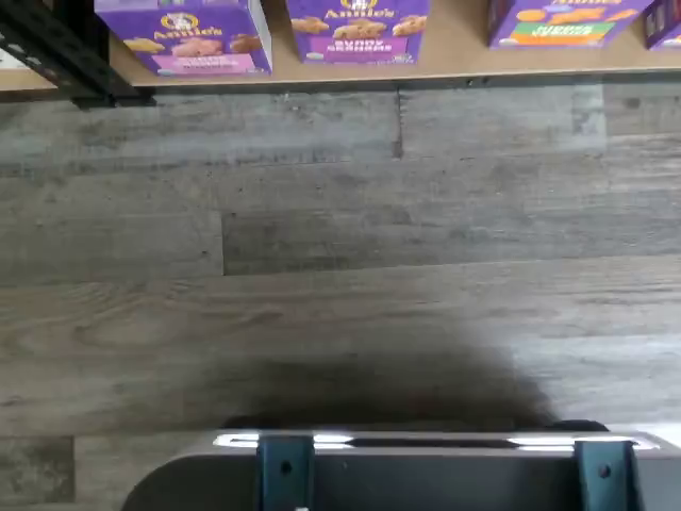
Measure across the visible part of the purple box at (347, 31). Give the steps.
Physical size ≈ 13.5 cm
Endpoints: (294, 31), (421, 31)
Size in the image = 421 − 294 = 127 px
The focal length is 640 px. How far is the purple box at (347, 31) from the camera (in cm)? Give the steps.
Distance from the camera = focal length × physical size / size in the image = 640 × 13.5 / 127 = 68.0 cm
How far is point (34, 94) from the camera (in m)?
0.838
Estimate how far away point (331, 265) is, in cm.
83.3
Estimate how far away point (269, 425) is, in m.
0.817
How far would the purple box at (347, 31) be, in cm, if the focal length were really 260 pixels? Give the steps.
Distance from the camera = focal length × physical size / size in the image = 260 × 13.5 / 127 = 27.6 cm
